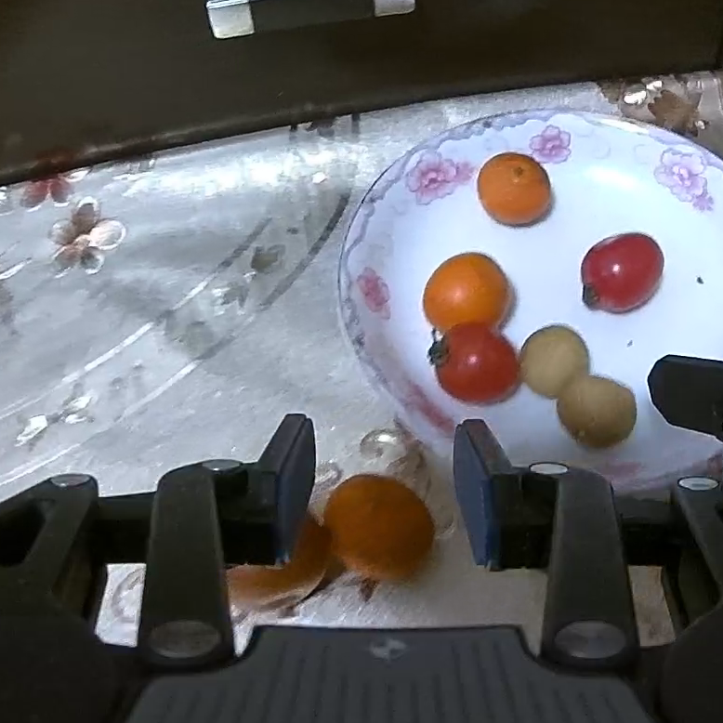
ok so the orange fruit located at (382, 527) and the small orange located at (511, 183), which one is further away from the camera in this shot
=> the small orange
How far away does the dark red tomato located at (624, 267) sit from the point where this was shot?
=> 24.9cm
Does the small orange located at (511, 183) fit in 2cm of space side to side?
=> no
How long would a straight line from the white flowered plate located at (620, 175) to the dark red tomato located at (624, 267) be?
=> 6.7cm
